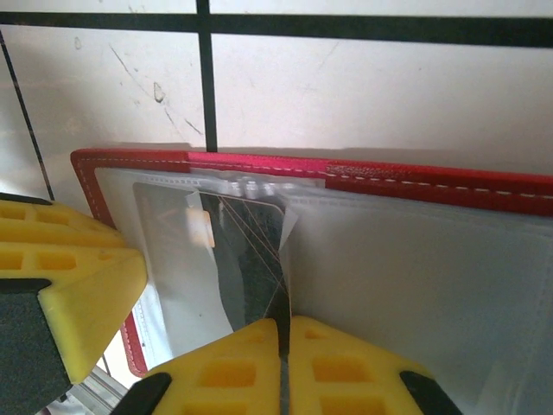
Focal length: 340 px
Query: Which is more close to camera, the point at (384,53) or the dark credit card located at (251,251)?
Result: point at (384,53)
Query: Estimate the distance between the camera and the point at (279,223). Report lengths in cm. Number only.
Result: 8.4
Query: How far off is the point at (340,217) from whoever took this picture? Report lengths in cm. Number only.
Result: 7.5
Query: Can you tell how far the point at (184,21) is from the camera? Report lengths in cm. Number only.
Result: 8.0
